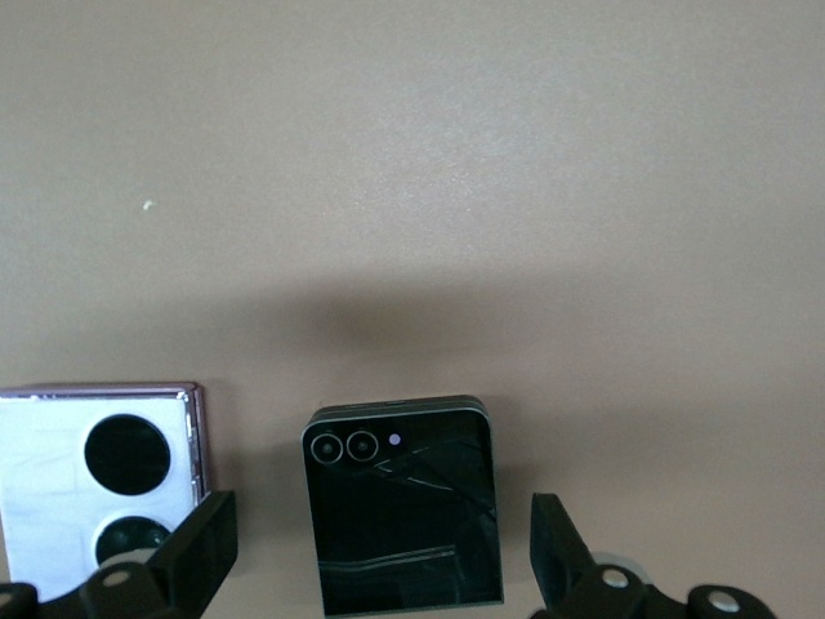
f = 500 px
[request] Tell me how far into the scene the black flip phone at [401, 507] sits, measured from the camera. A rough figure will do.
[reply] From where the picture was taken, the black flip phone at [401, 507] is about 190 millimetres away.
[request] Gripper needs to face the black flip phone at [401, 507]. What's the shift across and up/down? A rough figure will do.
[reply] To point right at the black flip phone at [401, 507], I need to shift 5 millimetres to the right and 13 millimetres down.
